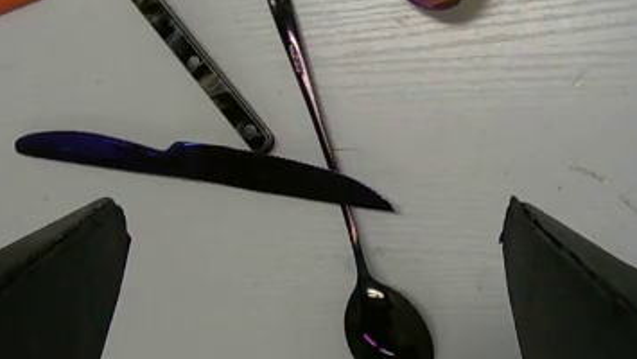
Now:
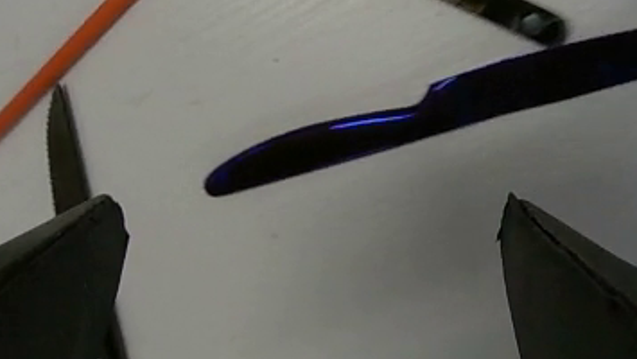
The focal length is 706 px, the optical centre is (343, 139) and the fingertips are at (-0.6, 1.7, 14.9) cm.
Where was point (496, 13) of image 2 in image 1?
[230, 114]
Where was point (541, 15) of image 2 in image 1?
[256, 127]
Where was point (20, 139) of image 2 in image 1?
out of view
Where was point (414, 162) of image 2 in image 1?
[148, 189]
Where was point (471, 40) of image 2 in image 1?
[211, 124]
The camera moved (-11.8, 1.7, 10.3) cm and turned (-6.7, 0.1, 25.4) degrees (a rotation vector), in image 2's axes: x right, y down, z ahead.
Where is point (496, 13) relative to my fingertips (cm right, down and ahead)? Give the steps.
Same point in image 1: (230, 114)
Lens distortion: small
Corrected for the turn = (230, 114) rotated by (6.7, -0.1, -25.4) degrees = (210, 85)
Parallax in x = 210 - 496 = -286 px
Pixels from centre = 210 - 343 = -133 px
Depth = (focal length * move right - pixels from centre * move ahead) / parallax = (706 * (-11.8) - (-133) * 10.3) / (-286) = (-8330.8 - (-1369.9)) / (-286) = -6960.9 / (-286) = 24.3 cm
Right of the camera = (x - centre x) * depth / focal length = (496 - 343) * 24.3 / 706 = 5.3 cm
Down from the camera = (y - centre y) * depth / focal length = (13 - 139) * 24.3 / 706 = -4.3 cm
Offset = (right, down, depth) - fingertips = (5.3, -4.3, 24.3) - (-0.6, 1.7, 14.9) = (5.9, -6.0, 9.4) cm
If I closed now, would that point be between the fingertips? no
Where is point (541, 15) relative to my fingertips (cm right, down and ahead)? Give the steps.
Same point in image 1: (256, 127)
Lens distortion: small
Corrected for the turn = (256, 127) rotated by (6.7, -0.1, -25.4) degrees = (240, 86)
Parallax in x = 240 - 541 = -301 px
Pixels from centre = 240 - 343 = -103 px
Depth = (focal length * move right - pixels from centre * move ahead) / parallax = (706 * (-11.8) - (-103) * 10.3) / (-301) = (-8330.8 - (-1060.9)) / (-301) = -7269.9 / (-301) = 24.2 cm
Right of the camera = (x - centre x) * depth / focal length = (541 - 343) * 24.2 / 706 = 6.8 cm
Down from the camera = (y - centre y) * depth / focal length = (15 - 139) * 24.2 / 706 = -4.3 cm
Offset = (right, down, depth) - fingertips = (6.8, -4.3, 24.2) - (-0.6, 1.7, 14.9) = (7.4, -6.0, 9.3) cm
If I closed now, would that point be between the fingertips? no
